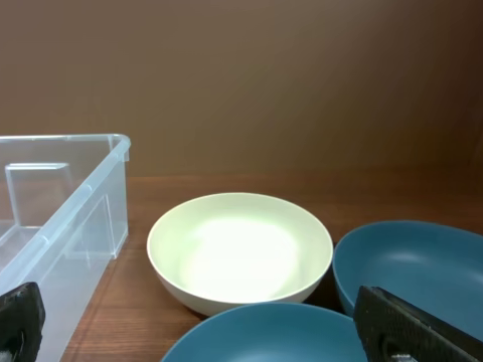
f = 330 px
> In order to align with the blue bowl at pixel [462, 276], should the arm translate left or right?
Right
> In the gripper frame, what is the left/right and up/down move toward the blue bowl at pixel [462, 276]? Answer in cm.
Right by 27.6 centimetres, then down by 17.0 centimetres
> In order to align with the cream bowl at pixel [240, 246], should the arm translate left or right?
Right
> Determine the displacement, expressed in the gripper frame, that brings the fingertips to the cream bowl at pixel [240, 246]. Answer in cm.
Right by 4.1 centimetres, then down by 18.3 centimetres, then forward by 27.7 centimetres
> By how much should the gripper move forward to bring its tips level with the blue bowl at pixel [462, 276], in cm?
~20.6 centimetres
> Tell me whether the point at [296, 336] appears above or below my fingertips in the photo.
Below
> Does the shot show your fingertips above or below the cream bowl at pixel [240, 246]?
Below
